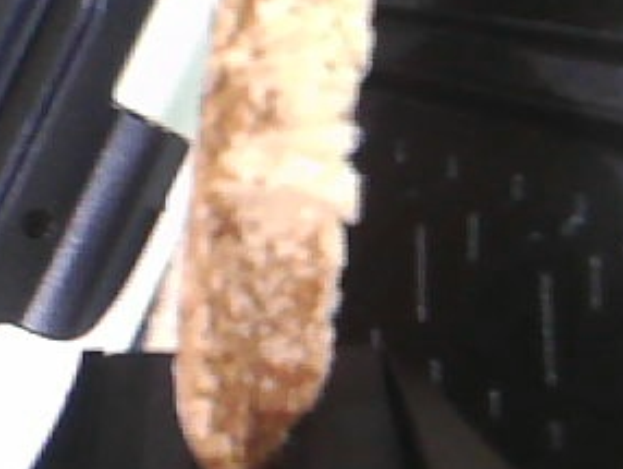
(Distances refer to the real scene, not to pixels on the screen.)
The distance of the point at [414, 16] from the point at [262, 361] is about 4.7 inches.
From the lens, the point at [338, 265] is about 3.9 inches away.
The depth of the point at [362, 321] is 7.6 inches.
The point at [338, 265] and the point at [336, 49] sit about 0.8 inches from each other.
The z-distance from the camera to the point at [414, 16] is 8.0 inches.
